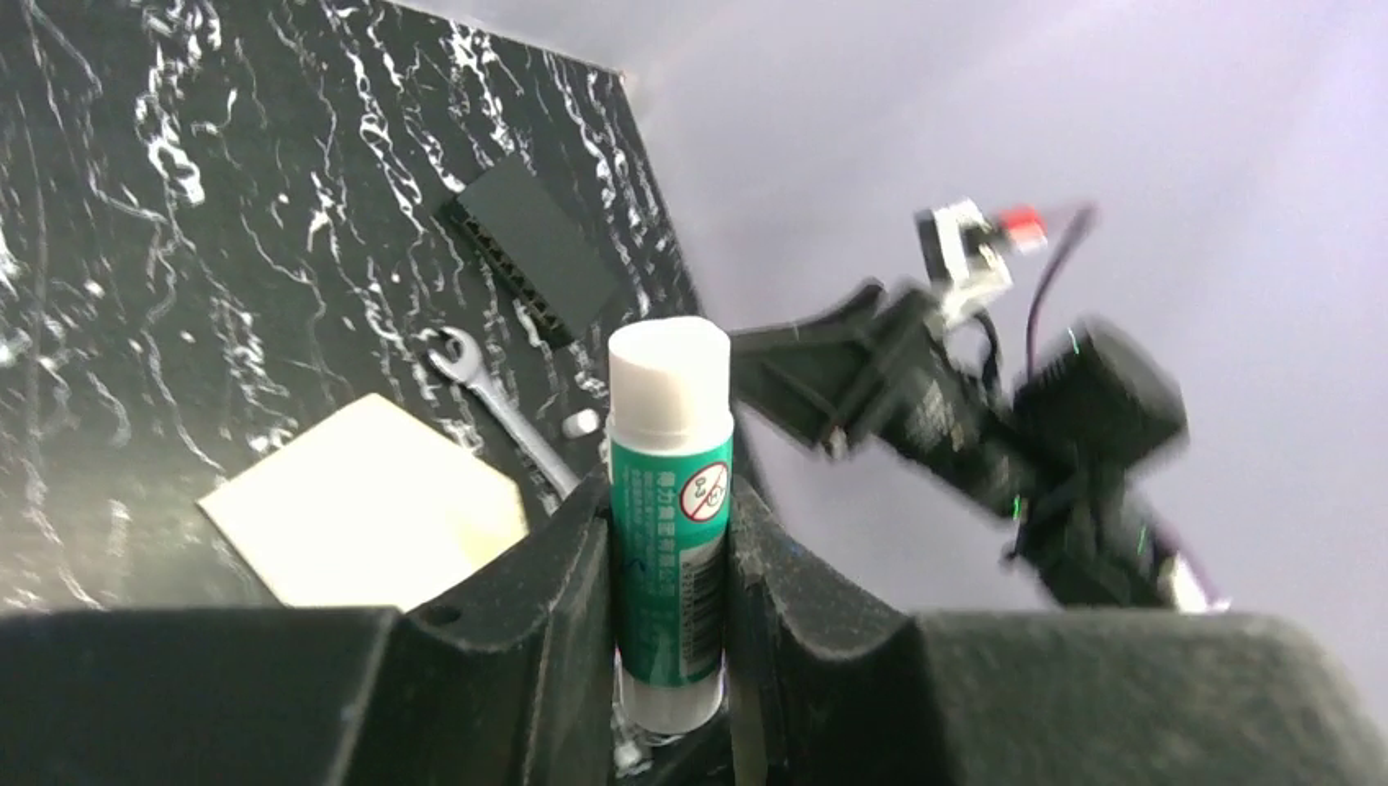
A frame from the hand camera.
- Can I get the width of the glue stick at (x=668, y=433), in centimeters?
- A gripper closing on the glue stick at (x=668, y=433) needs an opening of about 1.7 cm.
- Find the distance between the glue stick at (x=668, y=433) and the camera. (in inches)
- From where the picture was taken, the glue stick at (x=668, y=433) is about 3.9 in away.
